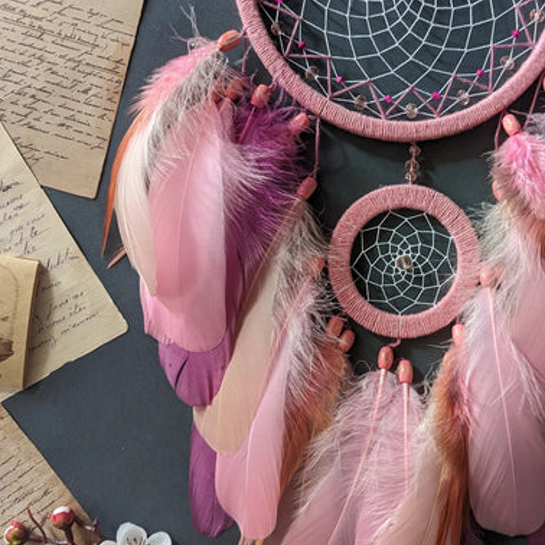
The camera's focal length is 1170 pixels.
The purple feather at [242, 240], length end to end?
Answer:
Roughly 17.4 cm
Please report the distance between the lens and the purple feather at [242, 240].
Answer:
Roughly 65.0 cm
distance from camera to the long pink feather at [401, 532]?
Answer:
Roughly 64.5 cm
